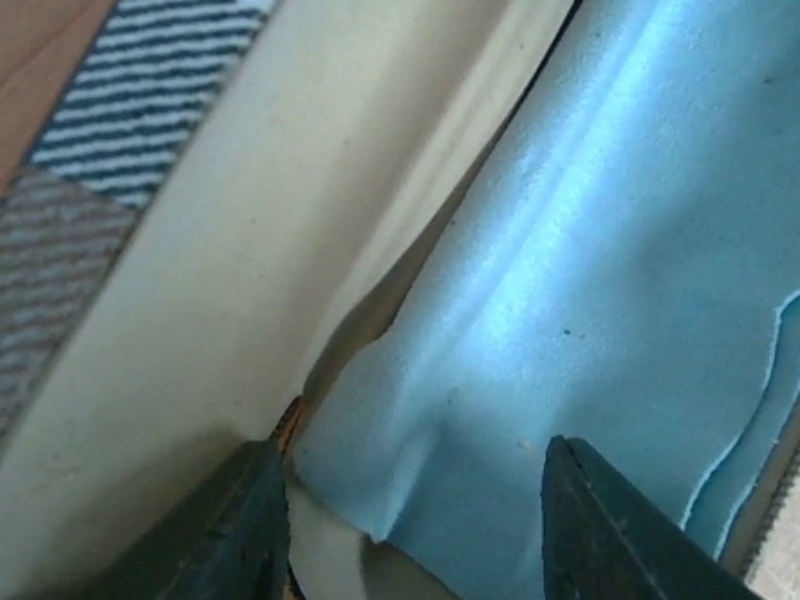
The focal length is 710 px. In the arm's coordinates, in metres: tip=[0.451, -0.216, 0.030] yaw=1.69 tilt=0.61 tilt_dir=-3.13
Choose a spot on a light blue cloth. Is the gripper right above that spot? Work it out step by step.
Light blue cloth: at (690, 188)
Spot straight below the gripper: (406, 471)
Offset right in the picture ≈ 0.047 m
Offset up in the picture ≈ 0.044 m
Picture right, in the arm's axes = (cos(yaw), sin(yaw)) = (cos(1.69), sin(1.69)) = (-0.119, 0.993)
Picture up, in the arm's axes = (-sin(yaw), cos(yaw)) = (-0.993, -0.119)
Move = offset right × picture right + offset up × picture up = 0.047 × (-0.119, 0.993) + 0.044 × (-0.993, -0.119) = (-0.049, 0.041) m
Goal = tip + move = (0.451, -0.216) + (-0.049, 0.041) = (0.402, -0.175) m
Distance to move = √((-0.049)² + 0.041²) = 0.064 m
Lined up (within 0.02 m)? 0.064 ≥ 0.02, so no
